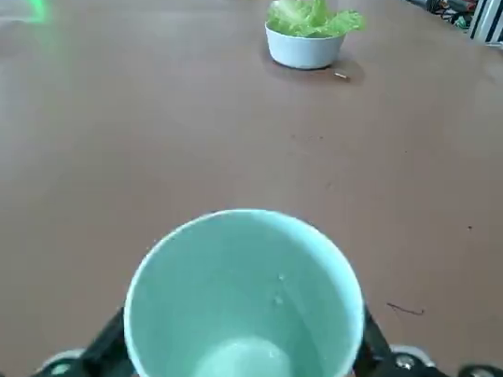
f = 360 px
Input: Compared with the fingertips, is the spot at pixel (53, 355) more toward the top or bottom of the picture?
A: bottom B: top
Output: A
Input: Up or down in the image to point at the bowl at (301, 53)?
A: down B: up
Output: B
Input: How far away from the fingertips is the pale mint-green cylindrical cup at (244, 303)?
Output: 0.3 in.
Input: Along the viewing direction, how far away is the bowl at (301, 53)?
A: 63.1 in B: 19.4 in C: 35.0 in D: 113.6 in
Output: B
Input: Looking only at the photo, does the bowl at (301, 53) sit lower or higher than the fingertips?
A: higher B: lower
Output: A
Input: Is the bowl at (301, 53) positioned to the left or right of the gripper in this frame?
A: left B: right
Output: B
